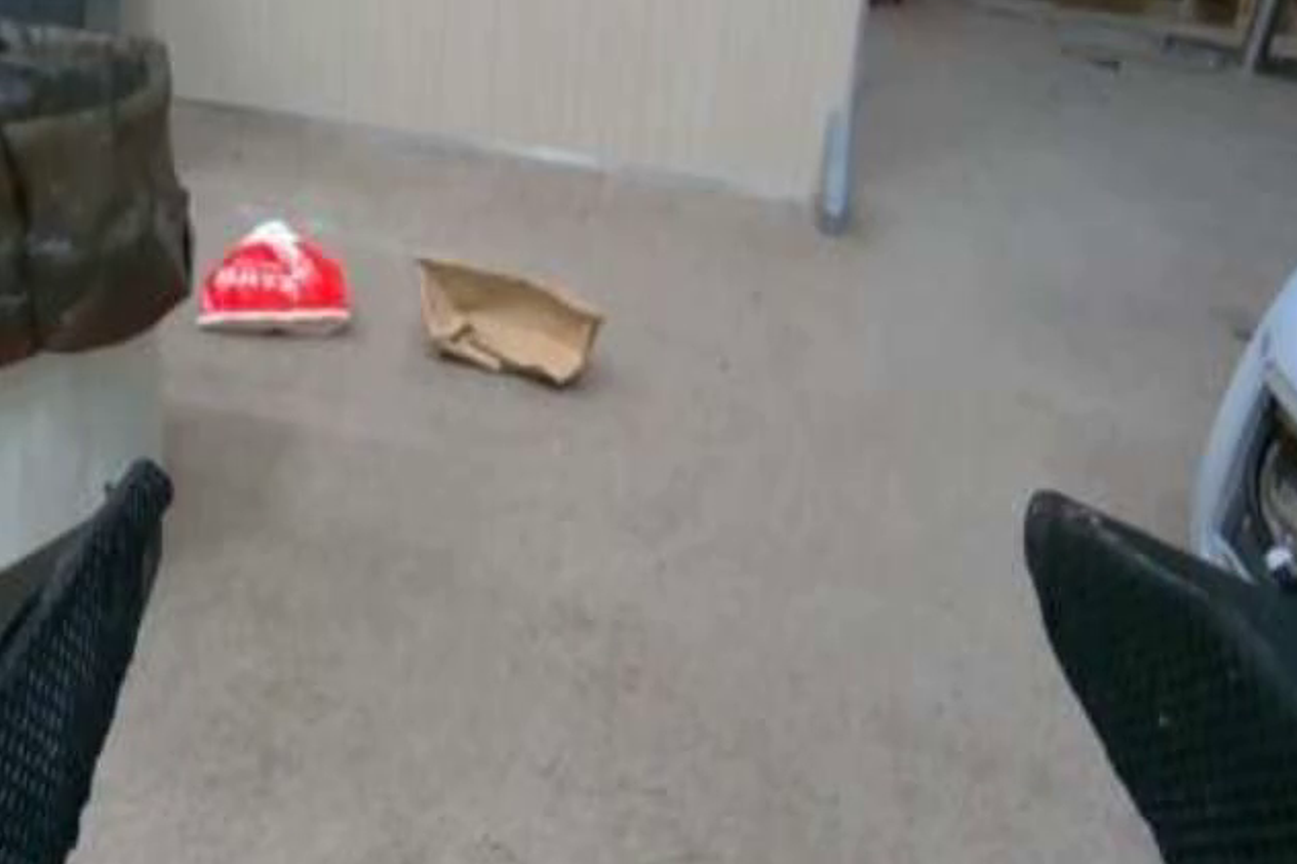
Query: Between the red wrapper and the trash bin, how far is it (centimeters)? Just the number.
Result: 45.1
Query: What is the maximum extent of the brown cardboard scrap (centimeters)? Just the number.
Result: 18.5
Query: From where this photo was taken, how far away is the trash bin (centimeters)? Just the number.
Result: 62.8
